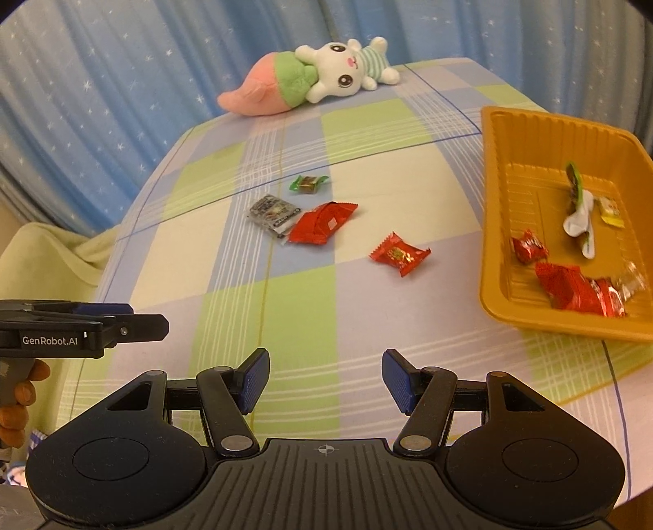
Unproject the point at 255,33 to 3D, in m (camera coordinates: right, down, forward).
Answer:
(-0.189, -0.681, 0.618)

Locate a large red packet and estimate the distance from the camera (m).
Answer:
(324, 222), 0.302 m

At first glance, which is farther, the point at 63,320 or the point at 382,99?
the point at 382,99

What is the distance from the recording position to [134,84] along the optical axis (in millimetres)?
628

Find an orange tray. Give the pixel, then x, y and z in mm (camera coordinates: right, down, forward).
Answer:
(495, 228), at (117, -37, 184)

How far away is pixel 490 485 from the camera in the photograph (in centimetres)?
4.1

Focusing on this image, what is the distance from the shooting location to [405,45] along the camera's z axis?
23.80 inches

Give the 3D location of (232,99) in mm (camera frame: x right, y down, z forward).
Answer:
(-201, -400, 564)

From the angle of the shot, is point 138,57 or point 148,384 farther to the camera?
point 138,57

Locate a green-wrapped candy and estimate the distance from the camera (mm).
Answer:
(308,183), 361 mm

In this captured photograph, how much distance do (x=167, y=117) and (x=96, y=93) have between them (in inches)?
10.78

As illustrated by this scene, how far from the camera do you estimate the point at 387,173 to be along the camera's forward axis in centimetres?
35.1

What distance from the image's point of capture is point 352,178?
0.36m

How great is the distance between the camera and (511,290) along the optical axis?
0.22 meters

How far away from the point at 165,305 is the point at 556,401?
403 millimetres

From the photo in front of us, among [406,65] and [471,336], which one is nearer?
[471,336]

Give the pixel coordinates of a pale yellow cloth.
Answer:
(49, 256)

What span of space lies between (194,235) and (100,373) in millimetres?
233

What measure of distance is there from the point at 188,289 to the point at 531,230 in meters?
0.37

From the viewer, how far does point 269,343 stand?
0.865 feet

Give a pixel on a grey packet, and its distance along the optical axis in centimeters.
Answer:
[272,212], 33.6 centimeters

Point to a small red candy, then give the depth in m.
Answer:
(400,253), 0.256 m

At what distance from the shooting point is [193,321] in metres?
0.31
